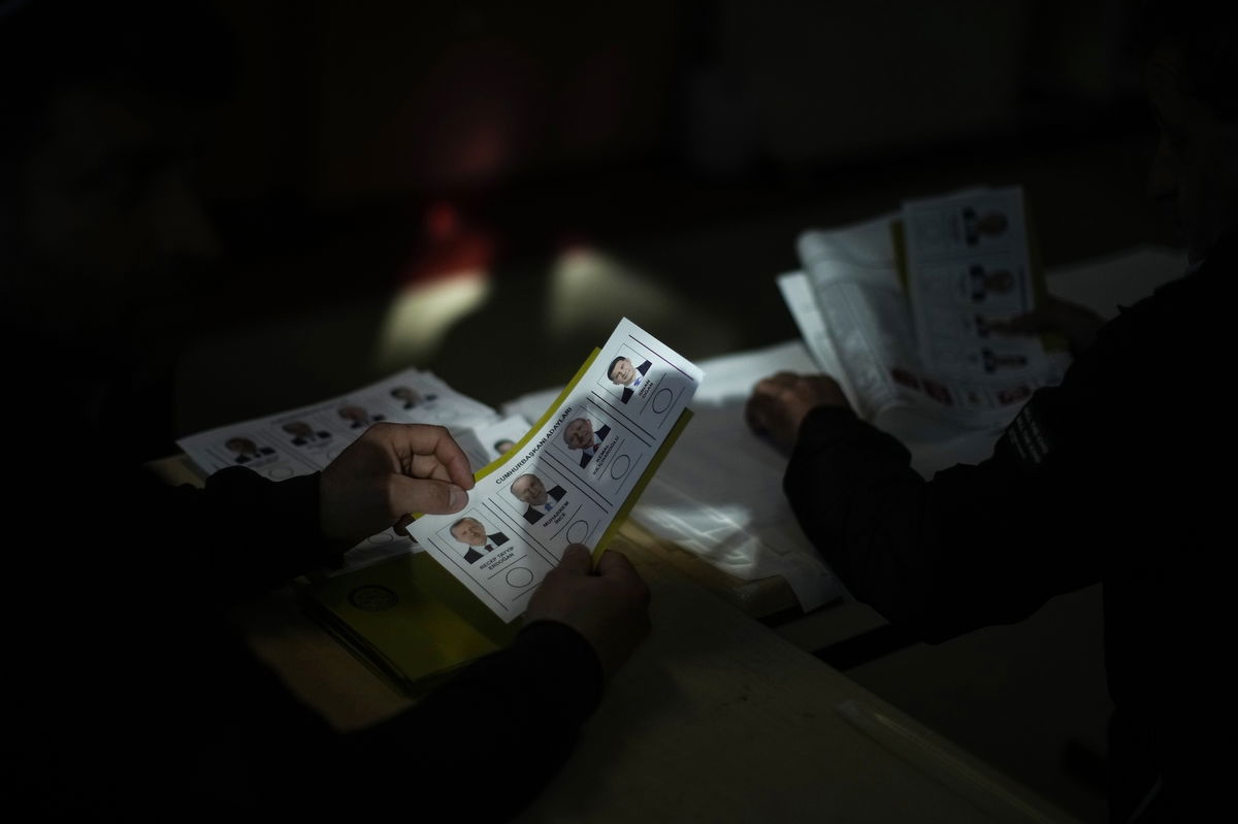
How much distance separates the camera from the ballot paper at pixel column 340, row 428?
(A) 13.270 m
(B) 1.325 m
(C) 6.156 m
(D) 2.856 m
B
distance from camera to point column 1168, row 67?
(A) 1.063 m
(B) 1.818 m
A
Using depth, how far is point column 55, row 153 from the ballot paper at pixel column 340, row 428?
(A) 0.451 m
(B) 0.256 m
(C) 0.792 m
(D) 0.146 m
A
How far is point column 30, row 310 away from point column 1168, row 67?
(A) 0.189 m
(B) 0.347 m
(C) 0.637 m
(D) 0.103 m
C
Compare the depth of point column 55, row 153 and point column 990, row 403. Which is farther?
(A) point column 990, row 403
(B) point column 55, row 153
A
